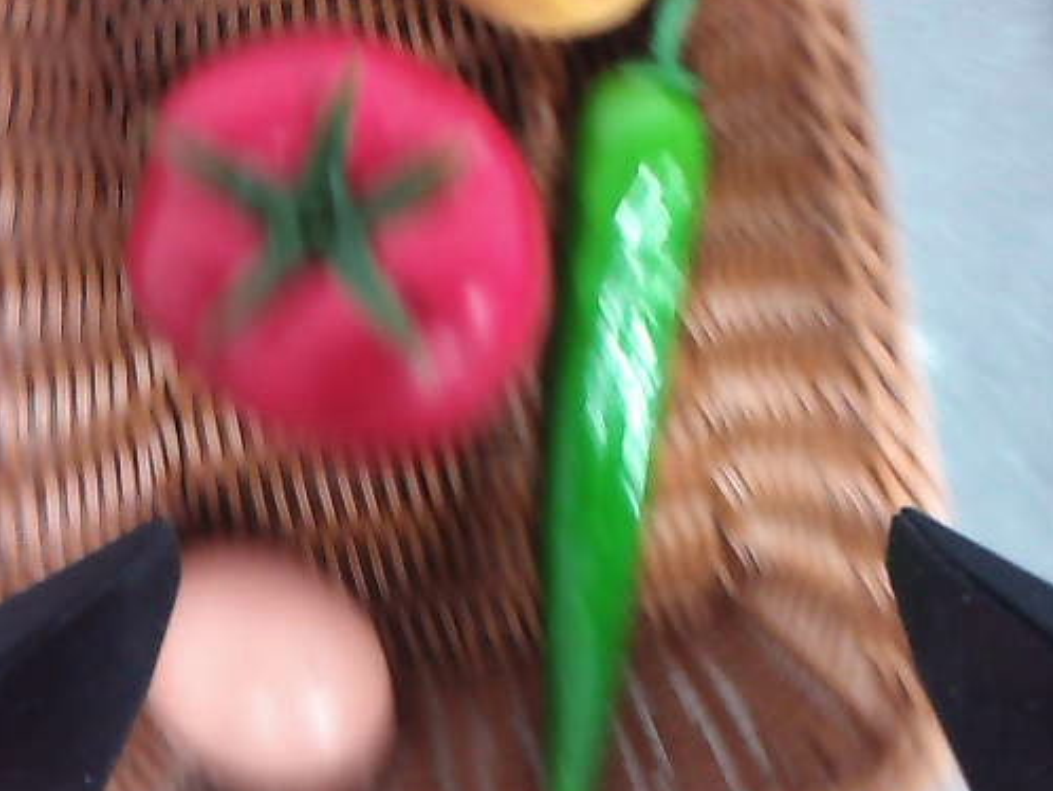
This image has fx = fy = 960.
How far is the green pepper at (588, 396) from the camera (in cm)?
22.2
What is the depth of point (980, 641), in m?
0.100
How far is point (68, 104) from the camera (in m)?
0.220
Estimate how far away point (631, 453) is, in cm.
21.5
